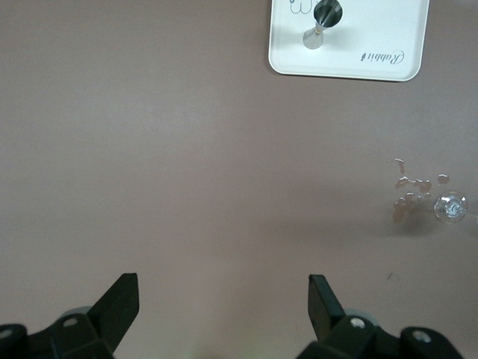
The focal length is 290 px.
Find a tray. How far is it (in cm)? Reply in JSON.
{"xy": [358, 63], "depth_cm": 58.7}
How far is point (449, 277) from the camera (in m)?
0.644
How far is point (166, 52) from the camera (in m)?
0.591
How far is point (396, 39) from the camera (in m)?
0.580
